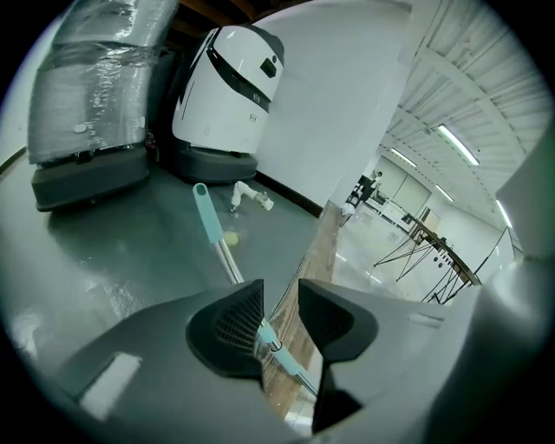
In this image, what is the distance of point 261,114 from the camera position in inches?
29.72

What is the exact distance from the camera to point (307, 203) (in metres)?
1.070

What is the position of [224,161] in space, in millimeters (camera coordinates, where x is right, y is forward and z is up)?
(-336, 716, 338)

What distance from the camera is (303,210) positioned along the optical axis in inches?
42.75

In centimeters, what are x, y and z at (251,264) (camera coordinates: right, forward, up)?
(-10.9, 46.9, -17.4)

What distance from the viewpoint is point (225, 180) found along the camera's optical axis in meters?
0.799

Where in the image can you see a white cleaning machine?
(230,86)

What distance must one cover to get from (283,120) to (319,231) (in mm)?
908

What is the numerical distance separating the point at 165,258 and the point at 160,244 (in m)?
0.063

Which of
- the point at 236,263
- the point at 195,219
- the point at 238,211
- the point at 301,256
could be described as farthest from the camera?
the point at 238,211

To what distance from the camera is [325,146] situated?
861 mm

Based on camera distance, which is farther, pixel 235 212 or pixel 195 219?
pixel 235 212

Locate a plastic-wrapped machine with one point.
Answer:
(88, 95)

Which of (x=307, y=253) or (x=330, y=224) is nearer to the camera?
(x=307, y=253)

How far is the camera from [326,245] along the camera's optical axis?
783 mm

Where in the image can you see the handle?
(271, 338)

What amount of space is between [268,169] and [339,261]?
112.4 centimetres

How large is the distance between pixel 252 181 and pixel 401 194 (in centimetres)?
657.8

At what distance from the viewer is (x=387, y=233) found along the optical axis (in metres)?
3.111

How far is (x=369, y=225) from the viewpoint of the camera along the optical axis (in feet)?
9.521
